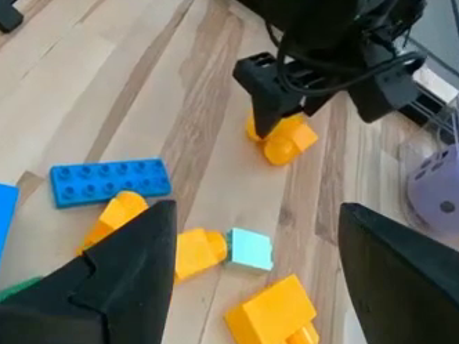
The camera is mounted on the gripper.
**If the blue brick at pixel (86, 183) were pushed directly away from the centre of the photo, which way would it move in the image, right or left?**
left

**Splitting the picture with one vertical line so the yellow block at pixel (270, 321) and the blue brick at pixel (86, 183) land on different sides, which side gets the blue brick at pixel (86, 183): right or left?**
left

